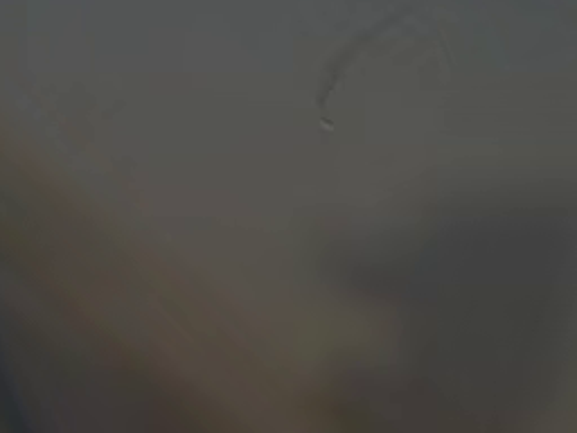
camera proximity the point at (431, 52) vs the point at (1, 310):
the point at (431, 52)
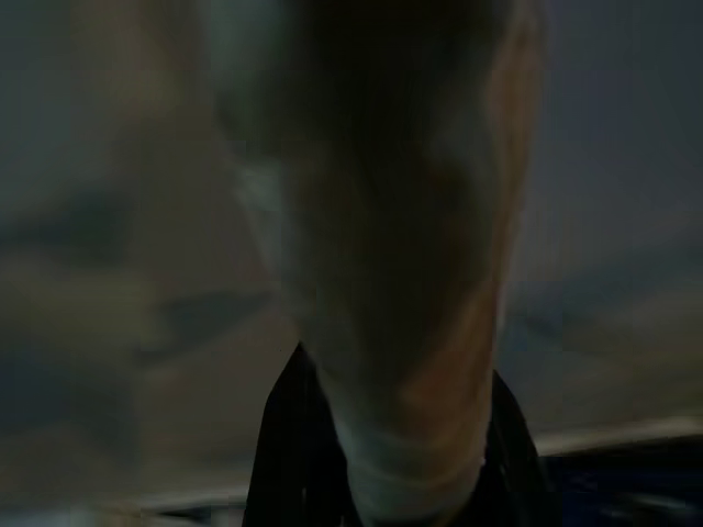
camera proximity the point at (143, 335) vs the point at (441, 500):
the point at (441, 500)
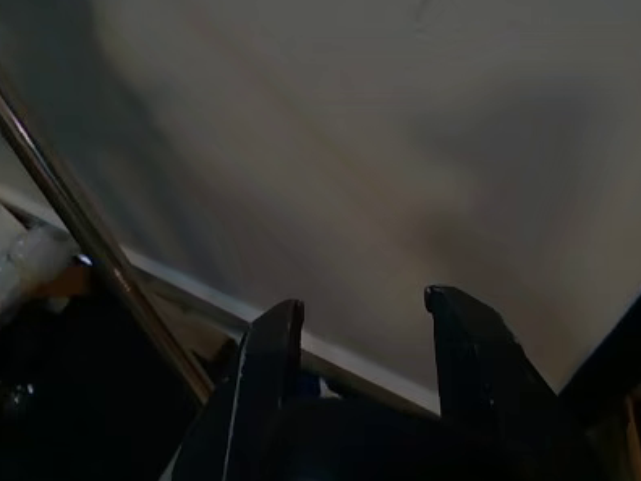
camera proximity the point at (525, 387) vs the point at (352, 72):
the point at (525, 387)
